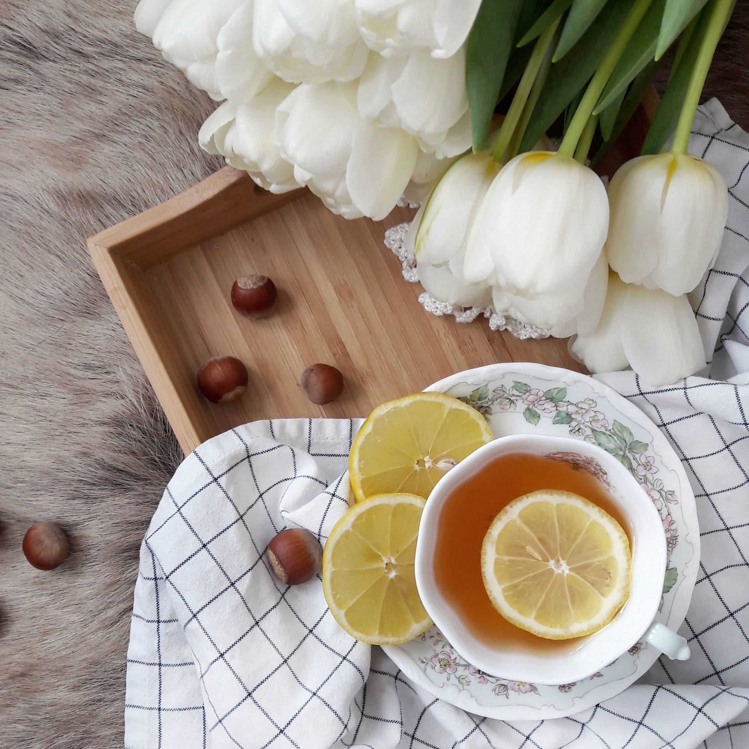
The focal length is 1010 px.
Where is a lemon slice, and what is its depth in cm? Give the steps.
Position in the image: (556, 565)
Edge pixels: (494, 518), (617, 609)
Span in the image = sqrt((617 - 494)^2 + (609 - 518)^2) = 153 px
Actual span: about 6.2 cm
Depth = focal length * actual span / span in the image = 1010 * 6.2 / 153 = 40.9 cm
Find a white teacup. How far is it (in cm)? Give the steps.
Position in the image: (593, 643)
Edge pixels: (422, 515), (687, 646)
Span in the image = sqrt((687 - 422)^2 + (646 - 515)^2) = 296 px
Actual span: about 11.6 cm
Depth = focal length * actual span / span in the image = 1010 * 11.6 / 296 = 39.6 cm
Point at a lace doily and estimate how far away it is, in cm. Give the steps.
Position in the image: (445, 306)
Edge pixels: (385, 243), (541, 338)
Span in the image = sqrt((541 - 385)^2 + (338 - 243)^2) = 183 px
Actual span: about 8.1 cm
Depth = focal length * actual span / span in the image = 1010 * 8.1 / 183 = 44.7 cm
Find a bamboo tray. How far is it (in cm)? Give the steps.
Position in the image: (308, 312)
Edge pixels: (98, 271), (577, 365)
Span in the image = sqrt((577 - 98)^2 + (365 - 271)^2) = 488 px
Actual span: about 22.0 cm
Depth = focal length * actual span / span in the image = 1010 * 22.0 / 488 = 45.5 cm
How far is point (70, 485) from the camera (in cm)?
47.8
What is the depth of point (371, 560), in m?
0.415
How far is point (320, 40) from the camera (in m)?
0.316
